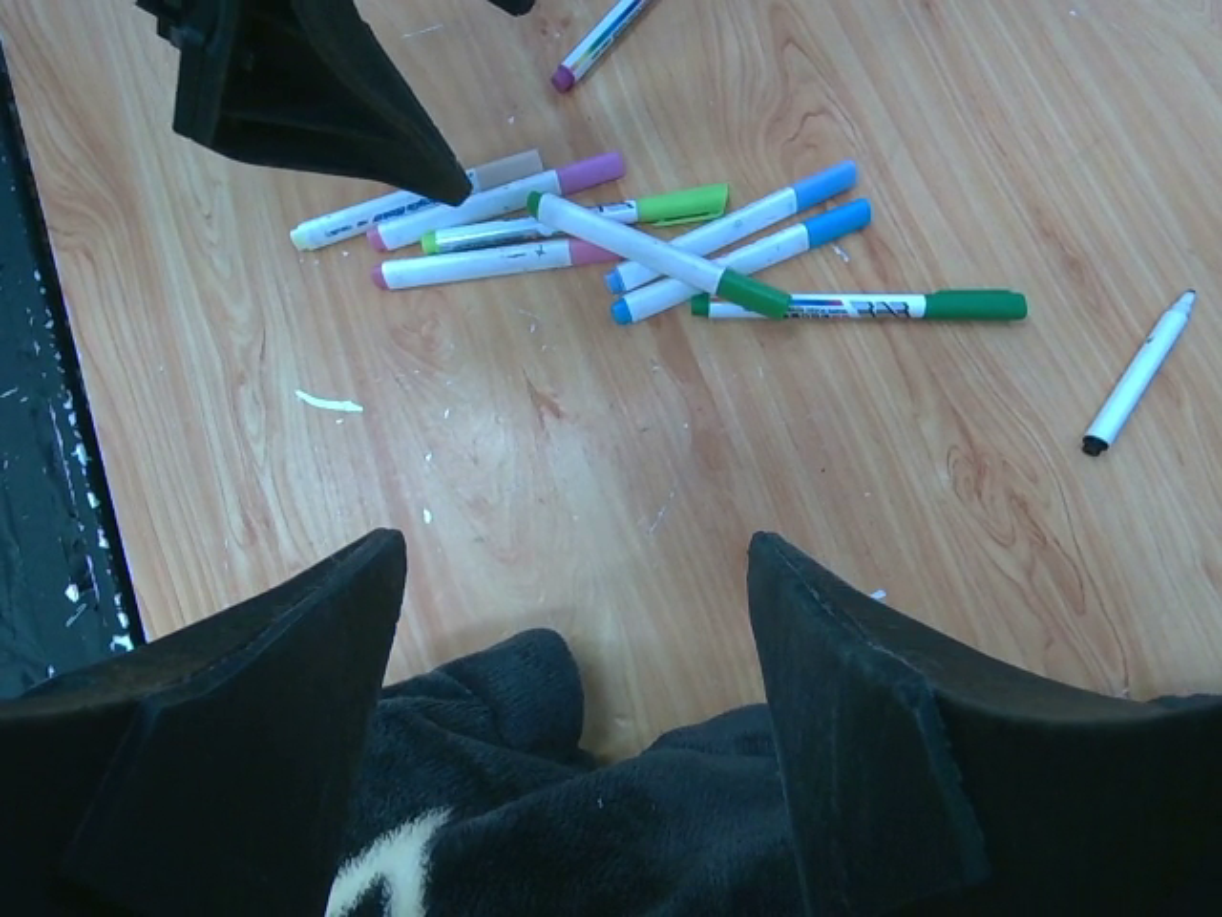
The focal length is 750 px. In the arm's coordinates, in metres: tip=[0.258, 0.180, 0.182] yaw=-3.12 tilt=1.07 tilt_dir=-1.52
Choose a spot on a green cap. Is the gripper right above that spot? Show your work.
Green cap: at (690, 205)
Spot straight below the gripper: (609, 579)
Gap right in the image ≈ 0.037 m
Gap up in the image ≈ 0.166 m
Image right, in the arm's axes = (cos(yaw), sin(yaw)) = (cos(-3.12), sin(-3.12)) = (-1.000, -0.022)
Image up, in the arm's axes = (-sin(yaw), cos(yaw)) = (0.022, -1.000)
Move = gap right · image right + gap up · image up = 0.037 · (-1.000, -0.022) + 0.166 · (0.022, -1.000) = (-0.033, -0.167) m
Goal = tip + move = (0.258, 0.180) + (-0.033, -0.167) = (0.225, 0.013) m
Distance to move = √((-0.033)² + (-0.167)²) = 0.170 m
Lined up (within 0.02 m)? 0.170 ≥ 0.02, so no
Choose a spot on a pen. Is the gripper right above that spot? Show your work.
Pen: at (562, 214)
Spot straight below the gripper: (609, 579)
Gap right in the image ≈ -0.020 m
Gap up in the image ≈ 0.156 m
Image right, in the arm's axes = (cos(yaw), sin(yaw)) = (cos(-3.12), sin(-3.12)) = (-1.000, -0.022)
Image up, in the arm's axes = (-sin(yaw), cos(yaw)) = (0.022, -1.000)
Move = gap right · image right + gap up · image up = -0.020 · (-1.000, -0.022) + 0.156 · (0.022, -1.000) = (0.023, -0.156) m
Goal = tip + move = (0.258, 0.180) + (0.023, -0.156) = (0.281, 0.024) m
Distance to move = √(0.023² + (-0.156)²) = 0.158 m
Lined up (within 0.02 m)? 0.158 ≥ 0.02, so no
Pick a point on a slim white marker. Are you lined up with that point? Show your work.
Slim white marker: at (1138, 373)
Spot straight below the gripper: (609, 579)
Gap right in the image ≈ 0.222 m
Gap up in the image ≈ 0.084 m
Image right, in the arm's axes = (cos(yaw), sin(yaw)) = (cos(-3.12), sin(-3.12)) = (-1.000, -0.022)
Image up, in the arm's axes = (-sin(yaw), cos(yaw)) = (0.022, -1.000)
Move = gap right · image right + gap up · image up = 0.222 · (-1.000, -0.022) + 0.084 · (0.022, -1.000) = (-0.220, -0.089) m
Goal = tip + move = (0.258, 0.180) + (-0.220, -0.089) = (0.038, 0.091) m
Distance to move = √((-0.220)² + (-0.089)²) = 0.237 m
Lined up (within 0.02 m)? 0.237 ≥ 0.02, so no
